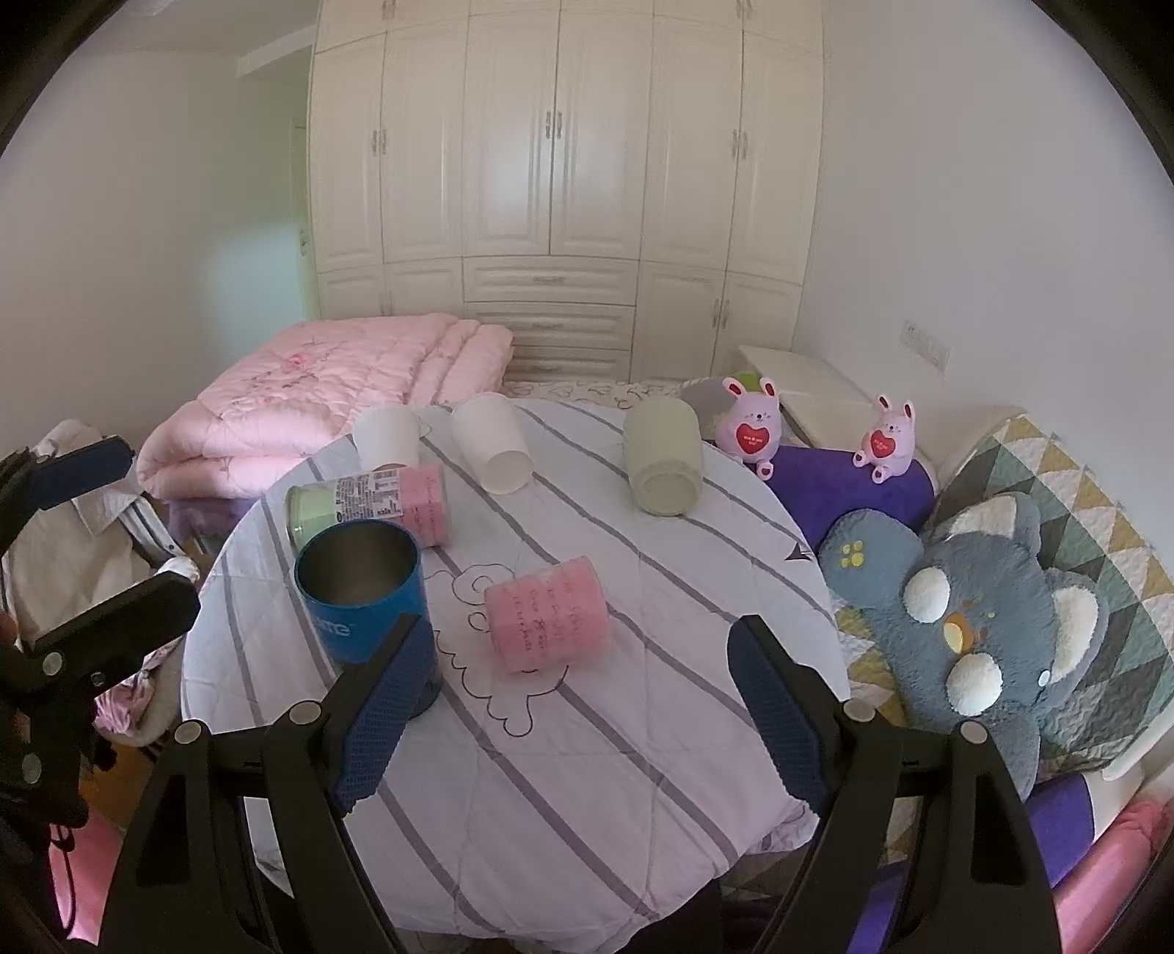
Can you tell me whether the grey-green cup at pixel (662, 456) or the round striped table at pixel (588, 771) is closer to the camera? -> The round striped table is closer to the camera.
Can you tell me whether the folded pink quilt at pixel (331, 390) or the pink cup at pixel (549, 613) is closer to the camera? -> The pink cup is closer to the camera.
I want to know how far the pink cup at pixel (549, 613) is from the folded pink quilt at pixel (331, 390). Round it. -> Close to 102 centimeters.
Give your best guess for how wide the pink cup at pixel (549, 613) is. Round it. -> 7 centimeters
